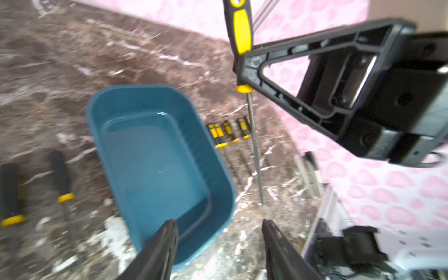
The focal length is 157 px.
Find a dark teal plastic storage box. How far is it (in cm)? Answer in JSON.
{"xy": [155, 165], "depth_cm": 27.7}
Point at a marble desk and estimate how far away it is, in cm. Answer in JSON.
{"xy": [145, 48], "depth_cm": 38.5}
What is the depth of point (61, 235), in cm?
18.3
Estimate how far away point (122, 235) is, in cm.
21.4
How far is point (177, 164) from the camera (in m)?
0.301
